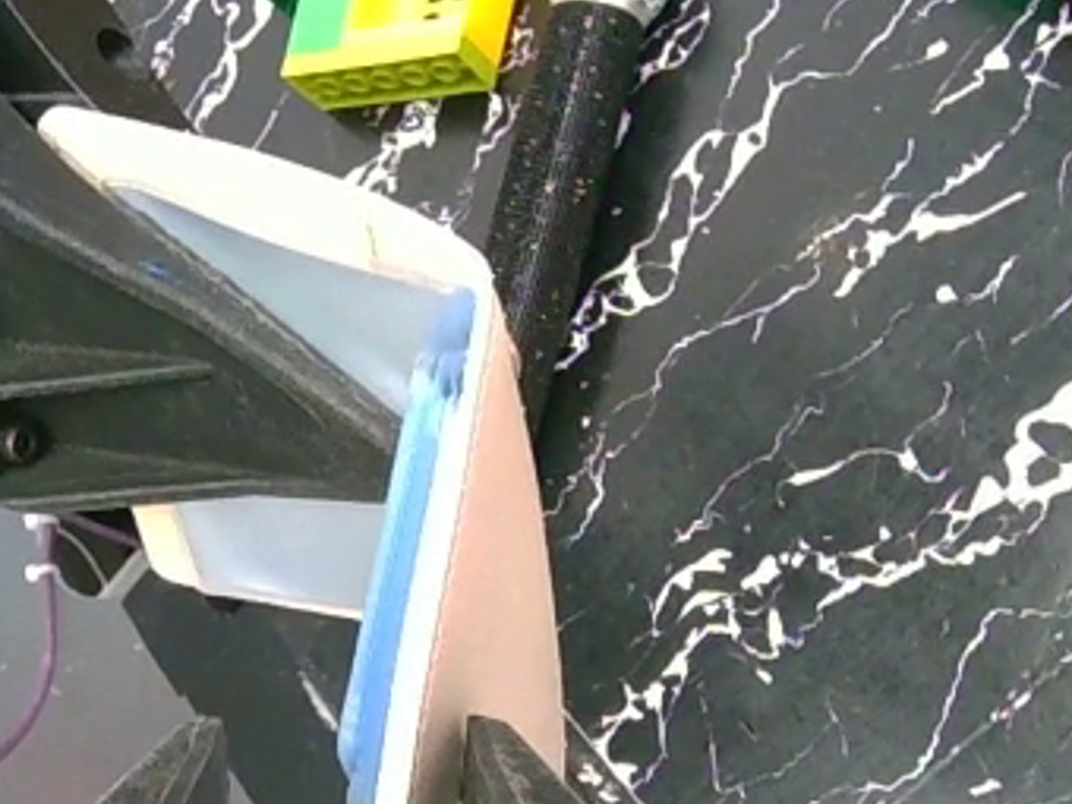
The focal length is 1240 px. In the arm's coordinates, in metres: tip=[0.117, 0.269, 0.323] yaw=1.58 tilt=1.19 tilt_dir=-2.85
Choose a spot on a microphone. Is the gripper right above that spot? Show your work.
Microphone: at (581, 93)
Spot straight below the gripper: (342, 747)
Gap right in the image ≈ -0.079 m (as if seen from straight overhead; perspective puts the point's pixel right of the landing spot)
Gap up in the image ≈ 0.278 m
Image right, in the arm's axes = (cos(yaw), sin(yaw)) = (cos(1.58), sin(1.58)) = (-0.009, 1.000)
Image up, in the arm's axes = (-sin(yaw), cos(yaw)) = (-1.000, -0.009)
Move = gap right × image right + gap up × image up = -0.079 × (-0.009, 1.000) + 0.278 × (-1.000, -0.009) = (-0.277, -0.082) m
New position = tip + move = (0.117, 0.269) + (-0.277, -0.082) = (-0.160, 0.187) m
Distance to move = √((-0.277)² + (-0.082)²) = 0.289 m
Lined up (within 0.02 m)? 0.289 ≥ 0.02, so no
